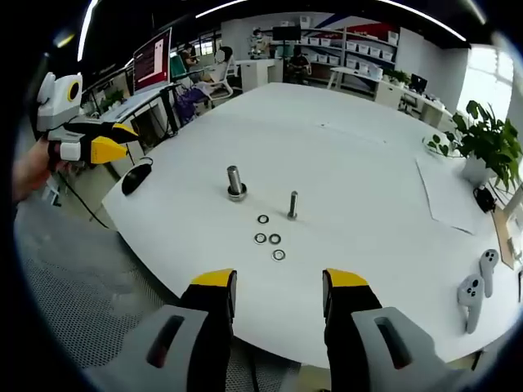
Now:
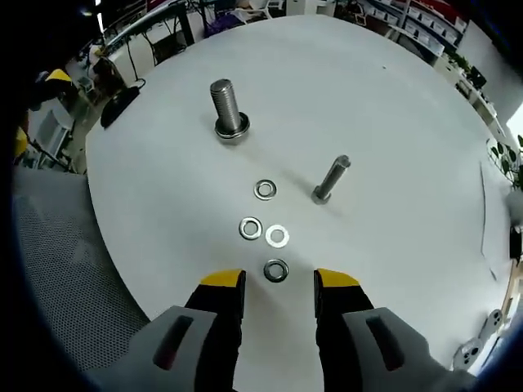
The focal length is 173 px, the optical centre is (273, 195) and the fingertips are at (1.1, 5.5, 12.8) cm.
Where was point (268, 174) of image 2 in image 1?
[263, 211]
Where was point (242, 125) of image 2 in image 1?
[243, 189]
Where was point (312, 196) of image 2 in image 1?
[287, 217]
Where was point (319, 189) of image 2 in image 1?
[290, 211]
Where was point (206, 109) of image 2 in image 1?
[215, 182]
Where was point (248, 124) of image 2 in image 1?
[246, 188]
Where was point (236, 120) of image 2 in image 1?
[240, 187]
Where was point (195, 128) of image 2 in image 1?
[212, 194]
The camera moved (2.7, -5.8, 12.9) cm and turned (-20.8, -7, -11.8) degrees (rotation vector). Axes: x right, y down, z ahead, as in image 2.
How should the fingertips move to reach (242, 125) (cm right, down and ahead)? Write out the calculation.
Match in image 1: (243, 189)
Lens distortion: small
With the camera's turn undone = (243, 189) rotated by (20.8, 7, 11.8) degrees = (272, 119)
Shift in x = 272 - 242 = 30 px
Pixels from centre = 272 - 273 = -1 px
Depth = (focal length · move right - pixels from centre · move ahead) / shift = (173 · 2.7 - (-1) · 12.9) / 30 = (467.1 - (-12.9)) / 30 = 480 / 30 = 16.0 cm
Right of the camera ≈ -3.1 cm
Down from the camera ≈ -7.0 cm
Offset = (right, down, depth) - fingertips = (-3.1, -7.0, 16.0) - (1.1, 5.5, 12.8) = (-4.2, -12.5, 3.2) cm
Between the fingers? no
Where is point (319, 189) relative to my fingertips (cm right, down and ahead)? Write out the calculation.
Match in image 1: (290, 211)
Lens distortion: small
With the camera's turn undone = (290, 211) rotated by (20.8, 7, 11.8) degrees = (315, 153)
Shift in y = 153 - 189 = -36 px
Pixels from centre = 153 - 195 = -42 px
Depth = (focal length · move down - pixels from centre · move ahead) / shift = (173 · (-5.8) - (-42) · 12.9) / (-36) = (-1003.4 - (-541.8)) / (-36) = -461.6 / (-36) = 12.8 cm
Right of the camera = (x - centre x) · depth / focal length = (319 - 273) · 12.8 / 173 = 3.4 cm
Down from the camera = (y - centre y) · depth / focal length = (189 - 195) · 12.8 / 173 = -0.4 cm
Offset = (right, down, depth) - fingertips = (3.4, -0.4, 12.8) - (1.1, 5.5, 12.8) = (2.3, -5.9, 0.0) cm
Between the fingers? no
